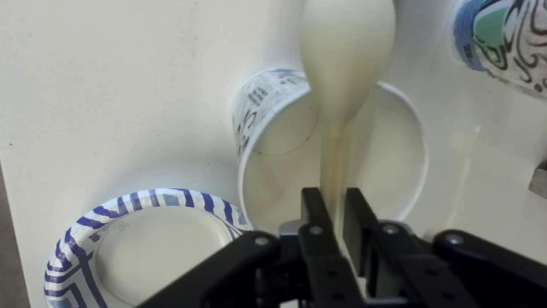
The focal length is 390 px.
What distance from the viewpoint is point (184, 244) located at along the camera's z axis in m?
0.30

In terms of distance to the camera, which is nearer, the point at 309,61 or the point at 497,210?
the point at 309,61

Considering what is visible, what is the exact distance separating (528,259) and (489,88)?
24.5 cm

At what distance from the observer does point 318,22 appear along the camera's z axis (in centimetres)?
14.4

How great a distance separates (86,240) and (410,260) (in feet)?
0.69

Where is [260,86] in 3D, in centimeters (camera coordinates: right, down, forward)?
(-0.8, -3.8, 21.8)

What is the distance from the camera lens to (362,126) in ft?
0.55

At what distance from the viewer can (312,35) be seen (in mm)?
147

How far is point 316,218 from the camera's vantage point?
13.8 cm

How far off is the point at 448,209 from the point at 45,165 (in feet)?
1.09

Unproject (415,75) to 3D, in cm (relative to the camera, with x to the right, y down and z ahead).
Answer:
(10.7, -5.9, 29.5)

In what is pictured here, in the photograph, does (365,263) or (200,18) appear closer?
(365,263)

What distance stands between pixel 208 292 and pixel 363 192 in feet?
0.36

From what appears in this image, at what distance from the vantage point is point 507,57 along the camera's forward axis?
0.774 ft

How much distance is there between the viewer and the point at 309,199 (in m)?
0.16

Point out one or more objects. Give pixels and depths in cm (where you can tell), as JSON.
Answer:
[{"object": "pale plastic spoon", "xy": [345, 39], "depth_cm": 14.2}, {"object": "patterned white paper cup", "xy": [267, 102]}]

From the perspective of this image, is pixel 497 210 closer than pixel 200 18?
No

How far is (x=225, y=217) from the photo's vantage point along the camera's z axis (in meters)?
0.26
